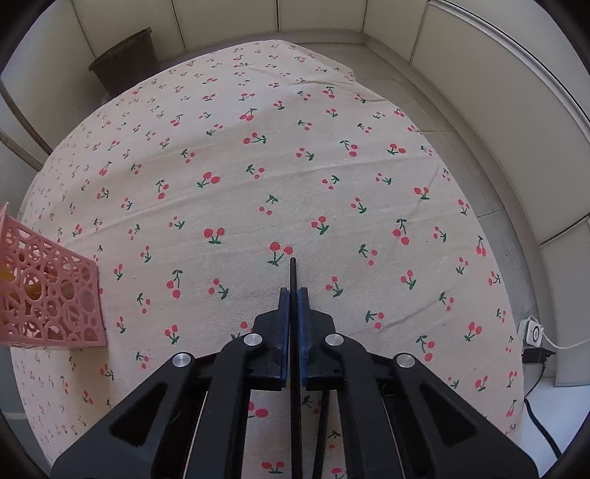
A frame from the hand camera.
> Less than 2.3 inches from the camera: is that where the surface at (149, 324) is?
No.
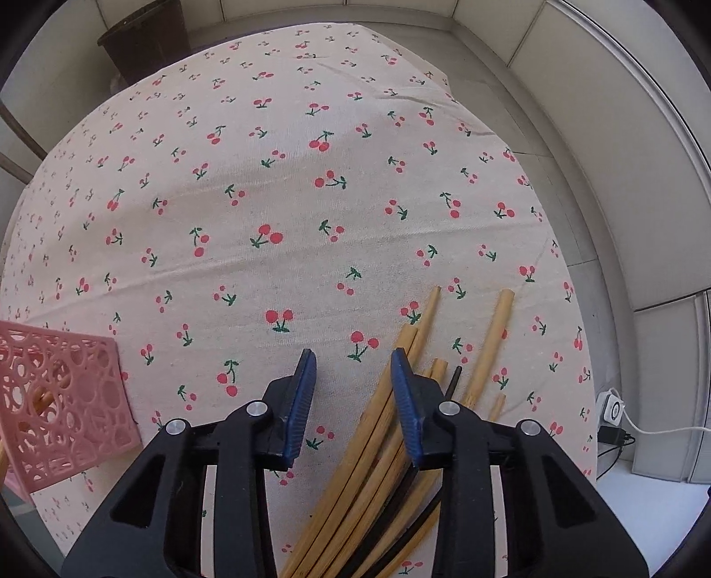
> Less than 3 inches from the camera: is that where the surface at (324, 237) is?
No.
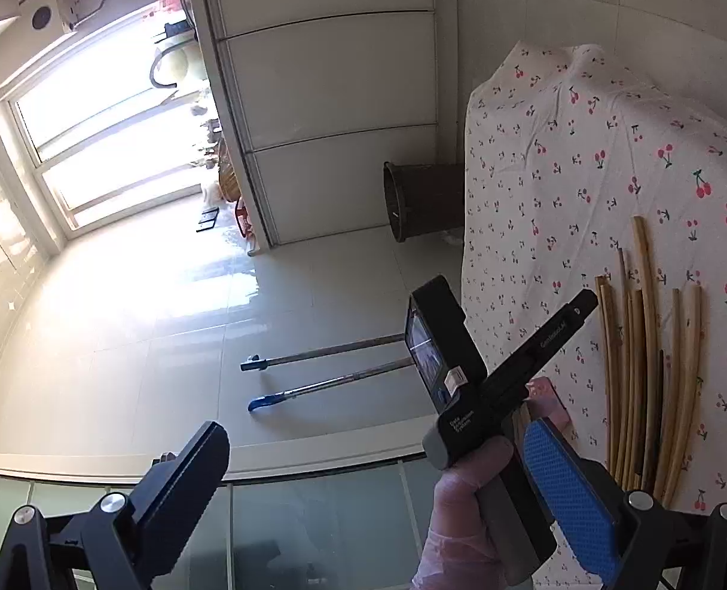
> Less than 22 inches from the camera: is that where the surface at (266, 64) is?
No.
